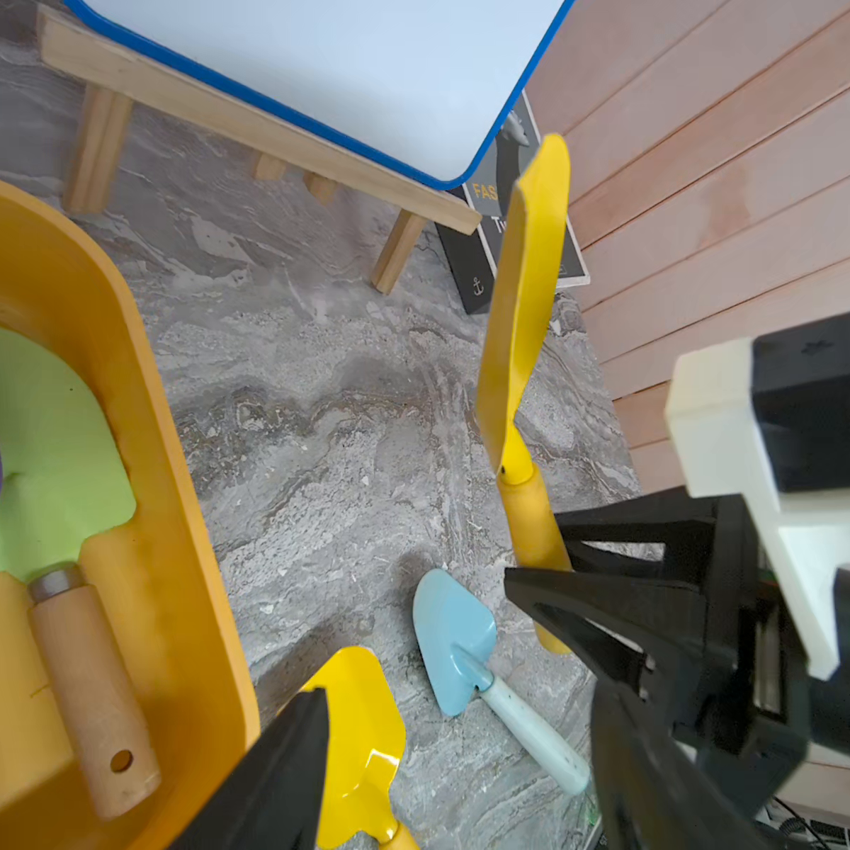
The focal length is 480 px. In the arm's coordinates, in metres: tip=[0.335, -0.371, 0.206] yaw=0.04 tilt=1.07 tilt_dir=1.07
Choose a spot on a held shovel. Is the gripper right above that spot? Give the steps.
Held shovel: at (528, 295)
Where the gripper would land: (234, 674)
Offset right in the picture ≈ 0.023 m
Offset up in the picture ≈ 0.101 m
Picture right, in the arm's axes = (cos(yaw), sin(yaw)) = (cos(0.04), sin(0.04)) = (0.999, 0.040)
Picture up, in the arm's axes = (-sin(yaw), cos(yaw)) = (-0.040, 0.999)
Move = offset right × picture right + offset up × picture up = 0.023 × (0.999, 0.040) + 0.101 × (-0.040, 0.999) = (0.019, 0.102) m
Target = tip + move = (0.335, -0.371) + (0.019, 0.102) = (0.354, -0.269) m
Distance to move = √(0.019² + 0.102²) = 0.104 m
Lined up (within 0.02 m)? 0.104 ≥ 0.02, so no
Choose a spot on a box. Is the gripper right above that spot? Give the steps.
Box: at (145, 353)
Where the gripper would land: (234, 674)
Offset right in the picture ≈ -0.054 m
Offset up in the picture ≈ 0.106 m
Picture right, in the arm's axes = (cos(yaw), sin(yaw)) = (cos(0.04), sin(0.04)) = (0.999, 0.040)
Picture up, in the arm's axes = (-sin(yaw), cos(yaw)) = (-0.040, 0.999)
Move = offset right × picture right + offset up × picture up = -0.054 × (0.999, 0.040) + 0.106 × (-0.040, 0.999) = (-0.058, 0.104) m
Target = tip + move = (0.335, -0.371) + (-0.058, 0.104) = (0.277, -0.267) m
Distance to move = √((-0.058)² + 0.104²) = 0.119 m
Lined up (within 0.02 m)? 0.119 ≥ 0.02, so no
